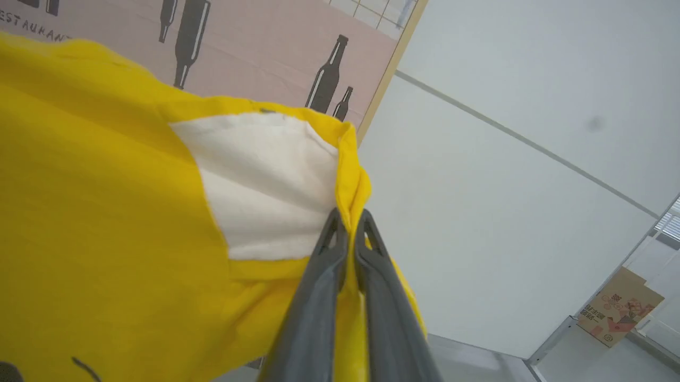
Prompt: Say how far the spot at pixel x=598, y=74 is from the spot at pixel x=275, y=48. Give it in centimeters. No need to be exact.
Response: about 92 centimeters

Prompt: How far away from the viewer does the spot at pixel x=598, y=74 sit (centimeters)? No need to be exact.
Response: about 73 centimeters

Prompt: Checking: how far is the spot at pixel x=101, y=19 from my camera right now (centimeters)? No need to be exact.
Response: about 48 centimeters

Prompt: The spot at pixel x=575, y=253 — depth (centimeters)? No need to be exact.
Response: about 97 centimeters

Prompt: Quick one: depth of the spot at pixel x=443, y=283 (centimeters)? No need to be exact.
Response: about 98 centimeters

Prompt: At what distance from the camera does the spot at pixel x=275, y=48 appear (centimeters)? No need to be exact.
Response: about 51 centimeters

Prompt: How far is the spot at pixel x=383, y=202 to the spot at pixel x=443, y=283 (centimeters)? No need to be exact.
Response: about 42 centimeters

